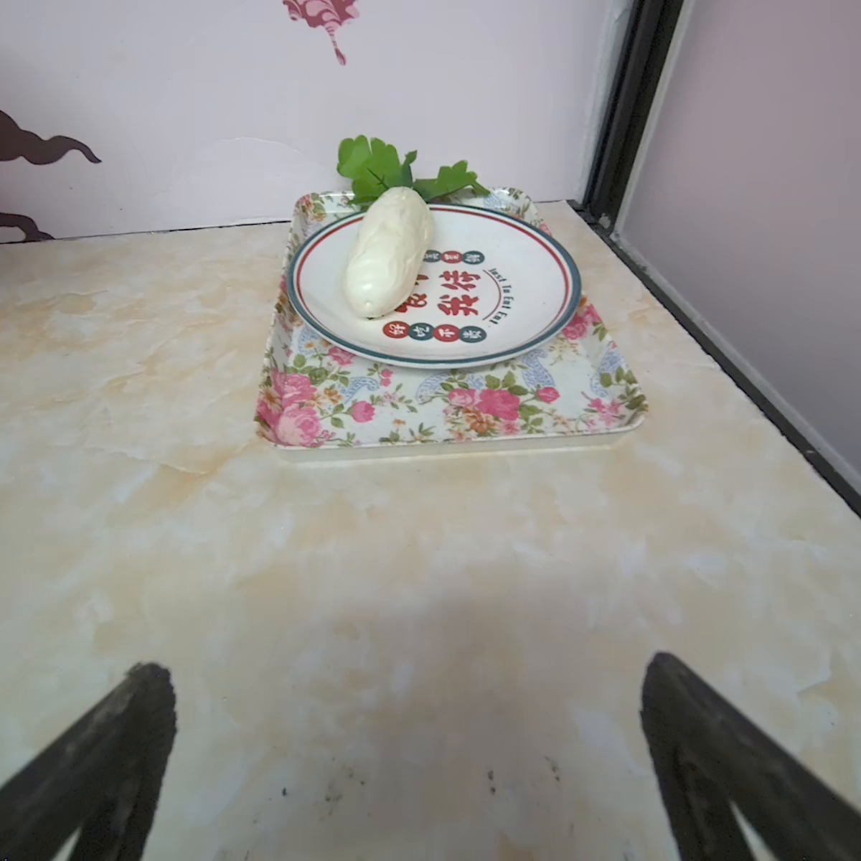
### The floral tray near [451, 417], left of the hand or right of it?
Right

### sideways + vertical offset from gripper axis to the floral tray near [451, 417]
Right 0.024 meters, then down 0.039 meters

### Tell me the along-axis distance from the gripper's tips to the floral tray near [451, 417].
0.188 meters

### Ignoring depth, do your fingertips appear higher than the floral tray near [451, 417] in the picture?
No

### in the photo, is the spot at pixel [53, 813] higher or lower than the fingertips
Lower

